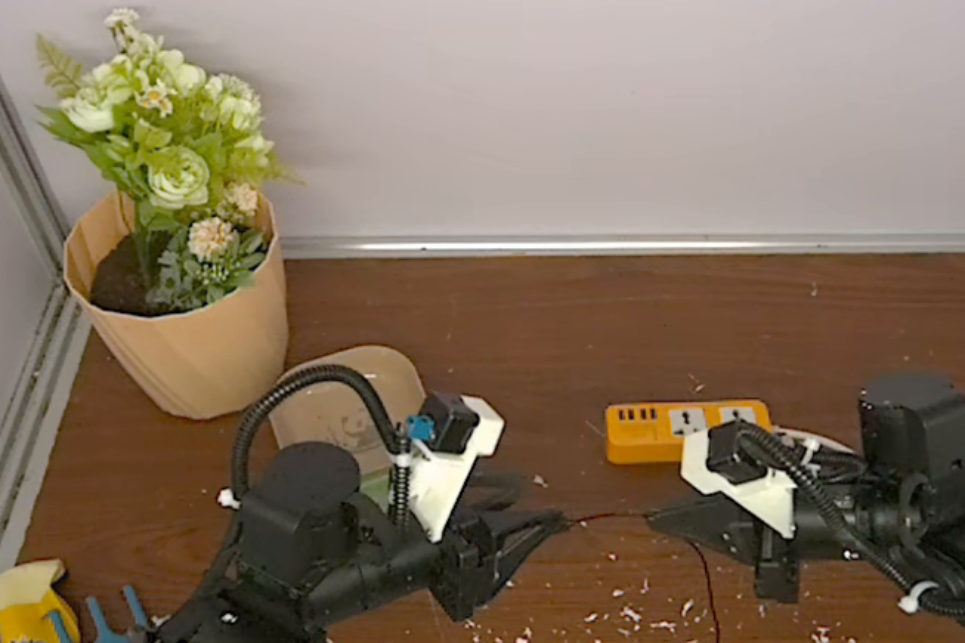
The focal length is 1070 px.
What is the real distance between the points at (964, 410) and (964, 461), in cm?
3.3
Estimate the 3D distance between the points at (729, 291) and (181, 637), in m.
0.77
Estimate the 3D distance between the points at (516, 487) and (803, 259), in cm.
59.8
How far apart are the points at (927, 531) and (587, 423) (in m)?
0.47
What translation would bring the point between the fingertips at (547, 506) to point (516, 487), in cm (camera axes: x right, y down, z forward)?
-2.2, -1.3, 0.3
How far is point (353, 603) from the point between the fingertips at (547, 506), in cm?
16.3
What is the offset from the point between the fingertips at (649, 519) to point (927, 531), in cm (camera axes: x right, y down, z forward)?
15.1, -1.3, -12.6
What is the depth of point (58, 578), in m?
0.97
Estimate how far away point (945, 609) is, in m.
0.62
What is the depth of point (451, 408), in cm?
67.2
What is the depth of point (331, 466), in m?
0.64
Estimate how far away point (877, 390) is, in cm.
66.4
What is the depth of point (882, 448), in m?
0.66
